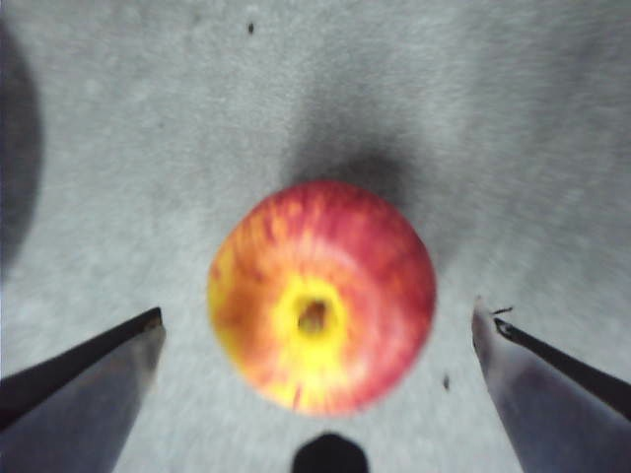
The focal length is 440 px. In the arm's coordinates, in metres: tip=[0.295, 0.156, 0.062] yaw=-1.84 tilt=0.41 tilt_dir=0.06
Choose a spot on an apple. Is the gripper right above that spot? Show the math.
Apple: pixel (320, 297)
Spot straight below the gripper: (322, 320)
Offset right in the image ≈ 0.000 m
Offset up in the image ≈ 0.008 m
Image right, in the arm's axes = (cos(yaw), sin(yaw)) = (cos(-1.84), sin(-1.84)) = (-0.266, -0.964)
Image up, in the arm's axes = (-sin(yaw), cos(yaw)) = (0.964, -0.266)
Move = offset right * image right + offset up * image up = 0.000 * (-0.266, -0.964) + 0.008 * (0.964, -0.266) = (0.008, -0.002) m
Goal = tip + move = (0.295, 0.156) + (0.008, -0.002) = (0.303, 0.154) m
Length of the move = sqrt(0.008^2 + (-0.002)^2) = 0.008 m
Lined up (within 0.02 m)? 0.008 < 0.02, so yes
